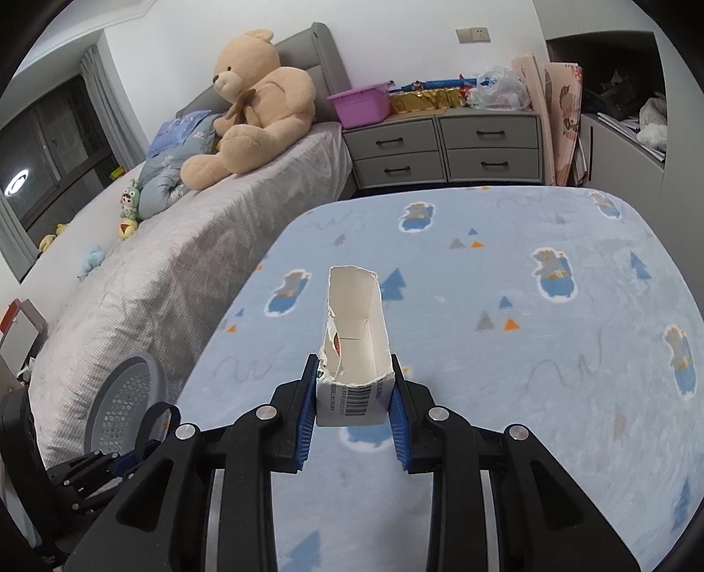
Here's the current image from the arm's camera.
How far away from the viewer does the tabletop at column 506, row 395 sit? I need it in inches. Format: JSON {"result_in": 7.2}
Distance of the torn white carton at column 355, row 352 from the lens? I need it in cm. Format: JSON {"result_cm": 10.9}
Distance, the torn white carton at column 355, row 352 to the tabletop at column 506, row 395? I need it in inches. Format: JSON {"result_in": 6.2}
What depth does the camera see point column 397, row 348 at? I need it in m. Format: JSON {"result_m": 0.253}
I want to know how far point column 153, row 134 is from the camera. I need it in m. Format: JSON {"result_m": 1.440}
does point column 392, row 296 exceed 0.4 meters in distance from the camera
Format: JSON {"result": false}
